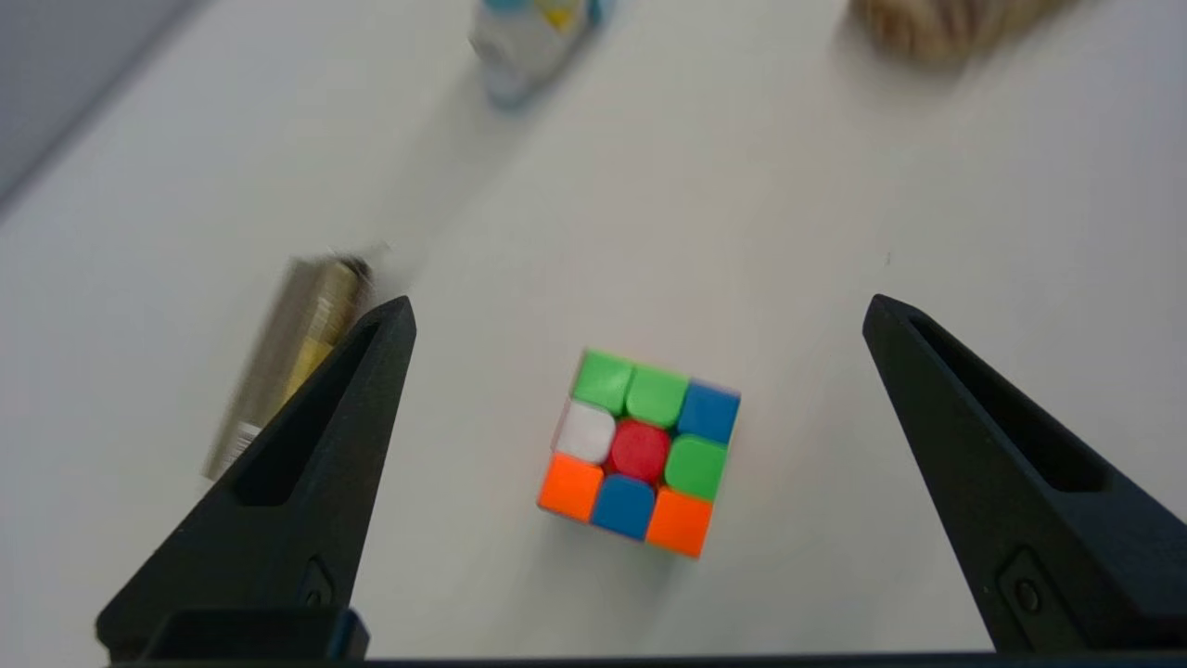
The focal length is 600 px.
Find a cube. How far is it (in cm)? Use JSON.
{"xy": [644, 432], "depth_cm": 19.9}
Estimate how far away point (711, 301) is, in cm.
26.9
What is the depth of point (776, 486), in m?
0.247
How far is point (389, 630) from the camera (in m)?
0.245
